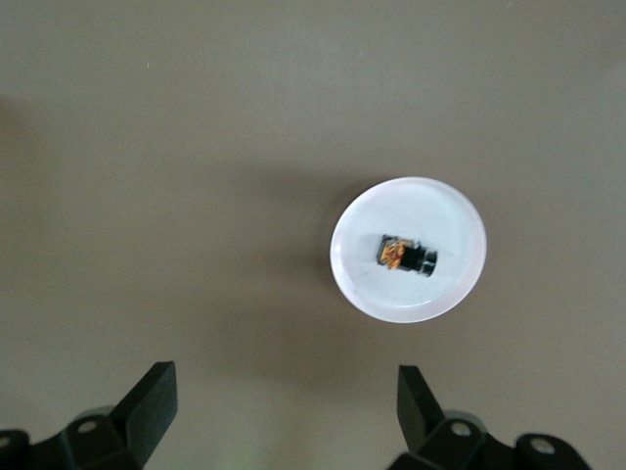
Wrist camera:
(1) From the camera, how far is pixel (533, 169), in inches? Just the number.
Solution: 17.3
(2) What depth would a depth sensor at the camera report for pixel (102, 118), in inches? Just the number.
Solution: 17.7
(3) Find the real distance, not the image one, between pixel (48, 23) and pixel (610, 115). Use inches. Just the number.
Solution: 25.1
